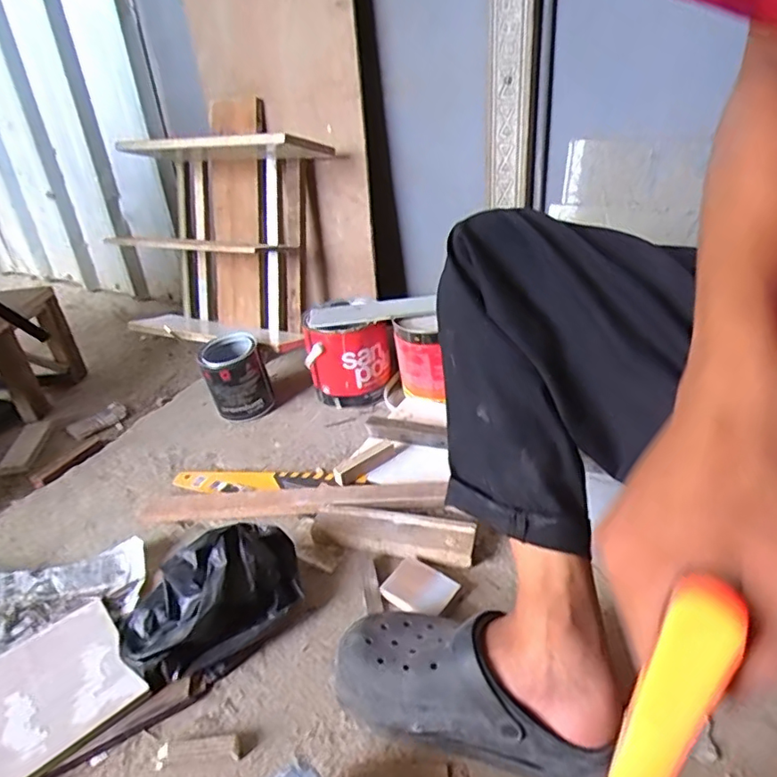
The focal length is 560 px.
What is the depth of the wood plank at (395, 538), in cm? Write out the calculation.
Edge pixels: (314, 521), (474, 547)
Physical span: about 21.2 cm
Span in pixels = sqrt((474 - 314)^2 + (547 - 521)^2) = 162 px
Distance from the camera = focal length * physical span / span in pixels = 560 * 21.2 / 162 = 73.3 cm
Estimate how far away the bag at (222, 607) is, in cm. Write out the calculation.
Edge pixels: (120, 650), (295, 549)
Physical span: about 22.7 cm
Span in pixels = sqrt((295 - 120)^2 + (650 - 549)^2) = 202 px
Distance from the camera = focal length * physical span / span in pixels = 560 * 22.7 / 202 = 62.9 cm
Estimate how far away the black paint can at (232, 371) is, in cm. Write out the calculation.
Edge pixels: (222, 336), (251, 419)
Physical span: about 16.4 cm
Span in pixels = sqrt((251 - 222)^2 + (419 - 336)^2) = 88 px
Distance from the camera = focal length * physical span / span in pixels = 560 * 16.4 / 88 = 104.4 cm
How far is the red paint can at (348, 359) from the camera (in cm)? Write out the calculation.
Edge pixels: (348, 325), (348, 407)
Physical span: about 15.4 cm
Span in pixels = 407 - 325 = 82 px
Distance from the camera = focal length * physical span / span in pixels = 560 * 15.4 / 82 = 105.2 cm
